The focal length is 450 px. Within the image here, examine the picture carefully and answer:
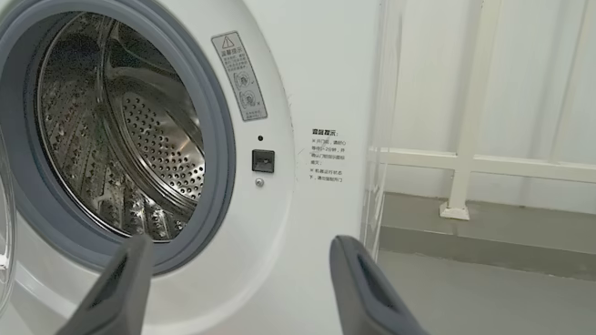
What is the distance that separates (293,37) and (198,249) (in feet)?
0.807

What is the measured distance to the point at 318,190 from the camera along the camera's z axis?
410 mm

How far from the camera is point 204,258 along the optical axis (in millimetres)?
487

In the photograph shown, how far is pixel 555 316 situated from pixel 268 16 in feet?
3.221

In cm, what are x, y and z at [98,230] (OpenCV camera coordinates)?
(-28.6, 9.0, 59.9)

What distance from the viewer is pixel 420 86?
134.3cm

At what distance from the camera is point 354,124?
389 mm

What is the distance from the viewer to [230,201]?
460 millimetres

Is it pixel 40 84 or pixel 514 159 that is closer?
pixel 40 84

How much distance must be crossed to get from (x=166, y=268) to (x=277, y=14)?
30.1 centimetres

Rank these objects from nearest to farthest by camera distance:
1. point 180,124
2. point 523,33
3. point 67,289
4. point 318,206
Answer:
1. point 318,206
2. point 67,289
3. point 180,124
4. point 523,33

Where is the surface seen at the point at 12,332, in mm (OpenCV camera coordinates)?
(-425, 245, 586)

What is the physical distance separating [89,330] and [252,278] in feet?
1.332

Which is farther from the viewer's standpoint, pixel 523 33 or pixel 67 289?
pixel 523 33

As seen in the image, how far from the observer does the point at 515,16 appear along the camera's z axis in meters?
1.262

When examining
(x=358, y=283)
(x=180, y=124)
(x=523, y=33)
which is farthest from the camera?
(x=523, y=33)

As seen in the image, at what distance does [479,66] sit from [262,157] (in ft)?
3.073

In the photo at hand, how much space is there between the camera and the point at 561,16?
48.78 inches

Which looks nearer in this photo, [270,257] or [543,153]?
[270,257]

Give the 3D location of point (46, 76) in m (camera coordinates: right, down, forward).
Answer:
(-0.349, -0.128, 0.588)

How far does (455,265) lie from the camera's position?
122.7cm

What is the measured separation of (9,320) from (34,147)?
260 millimetres

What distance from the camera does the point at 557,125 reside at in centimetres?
129.0
